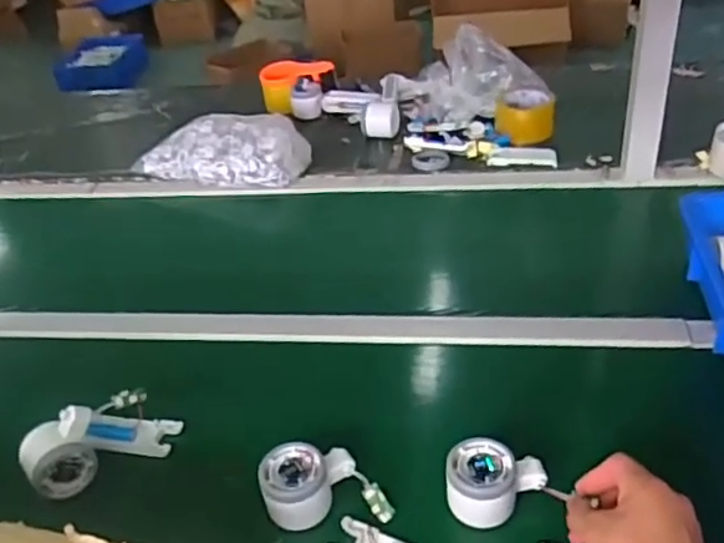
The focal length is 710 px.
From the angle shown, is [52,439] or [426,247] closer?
[52,439]

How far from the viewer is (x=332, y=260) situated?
1.176 m

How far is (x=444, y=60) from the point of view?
1322 millimetres

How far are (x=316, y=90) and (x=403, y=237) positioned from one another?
404 millimetres

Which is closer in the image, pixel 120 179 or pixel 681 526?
pixel 681 526

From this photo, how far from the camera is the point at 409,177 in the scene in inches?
45.44

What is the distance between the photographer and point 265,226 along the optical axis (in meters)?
1.178

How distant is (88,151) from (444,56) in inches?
29.37

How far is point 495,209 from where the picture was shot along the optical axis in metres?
1.137

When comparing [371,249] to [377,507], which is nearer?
[377,507]

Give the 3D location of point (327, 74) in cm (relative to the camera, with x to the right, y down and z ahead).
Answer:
(-6.8, -39.3, 141.6)

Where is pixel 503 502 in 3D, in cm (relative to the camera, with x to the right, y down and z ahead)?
(12.0, 19.7, 60.7)

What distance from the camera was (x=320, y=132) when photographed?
135.3 cm

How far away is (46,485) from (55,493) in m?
0.012

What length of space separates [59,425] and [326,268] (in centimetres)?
57.1

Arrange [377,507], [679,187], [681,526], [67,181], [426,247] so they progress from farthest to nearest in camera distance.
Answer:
[67,181] → [426,247] → [679,187] → [377,507] → [681,526]

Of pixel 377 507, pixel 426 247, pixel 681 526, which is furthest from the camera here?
pixel 426 247

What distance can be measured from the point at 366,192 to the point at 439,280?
18.9cm

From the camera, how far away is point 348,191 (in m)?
1.154

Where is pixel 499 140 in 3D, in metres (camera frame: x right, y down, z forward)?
(0.233, -0.223, 1.207)

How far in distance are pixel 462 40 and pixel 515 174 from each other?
1.087 ft

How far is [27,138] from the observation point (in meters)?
1.488

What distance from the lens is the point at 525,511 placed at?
60.7cm
